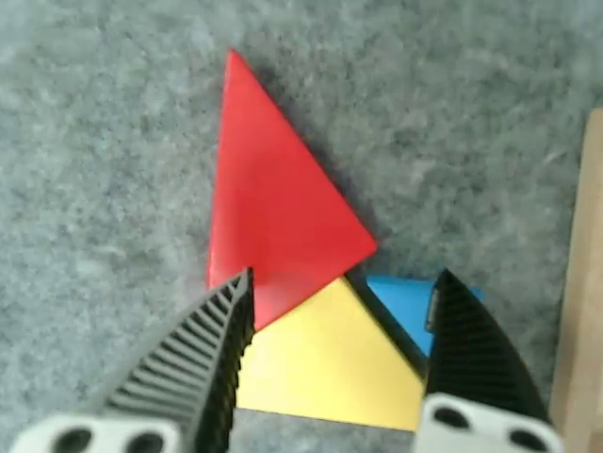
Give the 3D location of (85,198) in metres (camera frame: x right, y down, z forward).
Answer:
(-0.058, -0.007, 0.120)

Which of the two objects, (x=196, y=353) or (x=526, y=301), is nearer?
(x=196, y=353)

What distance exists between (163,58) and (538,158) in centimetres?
10.1

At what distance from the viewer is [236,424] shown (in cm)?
14.3

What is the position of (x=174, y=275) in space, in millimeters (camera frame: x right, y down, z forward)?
(-35, 16, 128)

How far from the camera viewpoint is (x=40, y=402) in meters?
0.146

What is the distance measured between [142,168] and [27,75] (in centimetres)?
3.7

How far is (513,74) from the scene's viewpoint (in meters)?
0.108

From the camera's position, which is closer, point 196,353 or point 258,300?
point 196,353

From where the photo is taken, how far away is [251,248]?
11.5 cm

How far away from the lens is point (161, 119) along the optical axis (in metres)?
0.114

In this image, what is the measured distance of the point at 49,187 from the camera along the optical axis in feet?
0.392

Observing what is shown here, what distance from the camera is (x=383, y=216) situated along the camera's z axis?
120 mm

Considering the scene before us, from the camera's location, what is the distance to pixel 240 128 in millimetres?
105

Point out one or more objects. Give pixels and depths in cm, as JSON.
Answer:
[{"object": "red triangle", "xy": [278, 211], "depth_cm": 11.1}]

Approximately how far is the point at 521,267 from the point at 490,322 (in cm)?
3.6

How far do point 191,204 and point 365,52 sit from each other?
6.1 centimetres
